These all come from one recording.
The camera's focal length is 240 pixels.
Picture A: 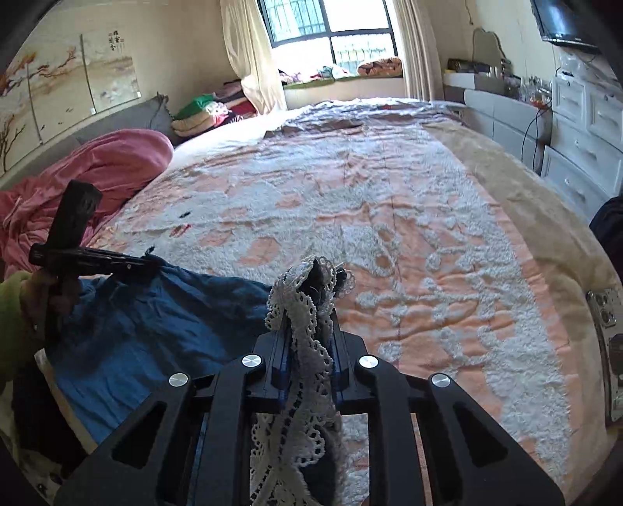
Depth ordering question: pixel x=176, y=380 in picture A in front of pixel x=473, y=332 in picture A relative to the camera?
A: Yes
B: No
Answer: A: Yes
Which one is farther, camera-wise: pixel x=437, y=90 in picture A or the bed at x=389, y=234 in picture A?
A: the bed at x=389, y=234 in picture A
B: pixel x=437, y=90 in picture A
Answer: B: pixel x=437, y=90 in picture A
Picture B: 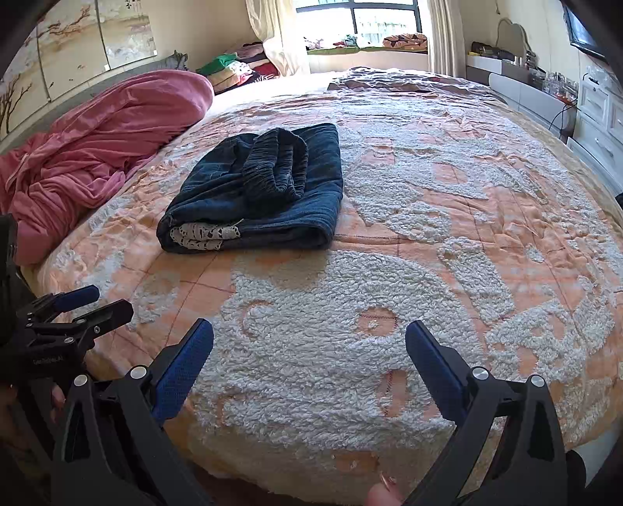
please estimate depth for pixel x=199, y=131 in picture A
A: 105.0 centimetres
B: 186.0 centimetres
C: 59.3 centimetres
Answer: B: 186.0 centimetres
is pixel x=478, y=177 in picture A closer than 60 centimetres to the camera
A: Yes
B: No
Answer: A: Yes
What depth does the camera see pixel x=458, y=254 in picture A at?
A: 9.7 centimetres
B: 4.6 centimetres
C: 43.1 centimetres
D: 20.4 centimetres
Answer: D: 20.4 centimetres
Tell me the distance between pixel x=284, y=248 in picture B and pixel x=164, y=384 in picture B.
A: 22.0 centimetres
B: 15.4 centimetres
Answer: B: 15.4 centimetres
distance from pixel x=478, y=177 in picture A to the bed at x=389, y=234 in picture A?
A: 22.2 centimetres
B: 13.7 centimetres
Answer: A: 22.2 centimetres
